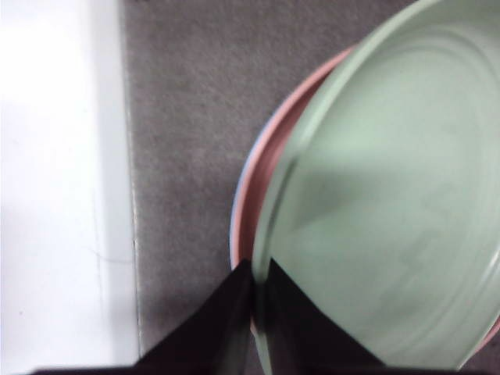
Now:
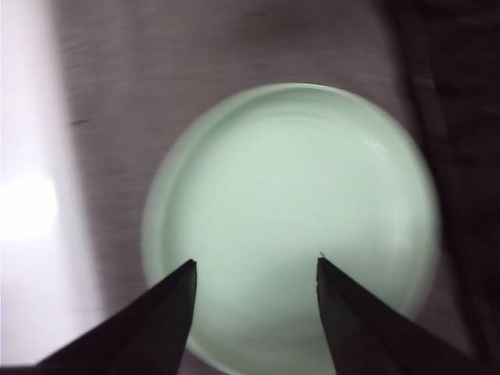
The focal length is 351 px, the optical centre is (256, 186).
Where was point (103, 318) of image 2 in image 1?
[140, 278]
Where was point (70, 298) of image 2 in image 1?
[103, 245]
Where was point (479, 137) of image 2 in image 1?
out of view
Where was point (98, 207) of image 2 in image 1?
[161, 137]
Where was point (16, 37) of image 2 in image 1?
out of view
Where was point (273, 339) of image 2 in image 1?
hidden
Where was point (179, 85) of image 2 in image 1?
out of view
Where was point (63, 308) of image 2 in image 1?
[91, 256]
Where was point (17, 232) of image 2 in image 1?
[45, 143]
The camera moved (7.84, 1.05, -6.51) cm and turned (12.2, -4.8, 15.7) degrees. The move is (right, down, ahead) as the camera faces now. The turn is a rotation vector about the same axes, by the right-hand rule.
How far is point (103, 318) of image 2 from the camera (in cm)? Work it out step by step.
Same point in image 1: (140, 278)
Lens distortion: small
Corrected for the turn = (140, 278) rotated by (-12.2, 4.8, -15.7) degrees = (204, 387)
Parallax in x = 204 - 103 = 101 px
Pixels from centre = 204 - 256 = -52 px
Depth = (focal length * move right - pixels from centre * move ahead) / parallax = (351 * 7.84 - (-52) * (-6.51)) / 101 = (2751.84 - 338.52) / 101 = 2413.32 / 101 = 23.9 cm
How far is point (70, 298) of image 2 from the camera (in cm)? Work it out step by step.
Same point in image 1: (103, 245)
Lens distortion: small
Corrected for the turn = (103, 245) rotated by (-12.2, 4.8, -15.7) degrees = (160, 360)
Parallax in x = 160 - 70 = 90 px
Pixels from centre = 160 - 256 = -96 px
Depth = (focal length * move right - pixels from centre * move ahead) / parallax = (351 * 7.84 - (-96) * (-6.51)) / 90 = (2751.84 - 624.96) / 90 = 2126.88 / 90 = 23.6 cm
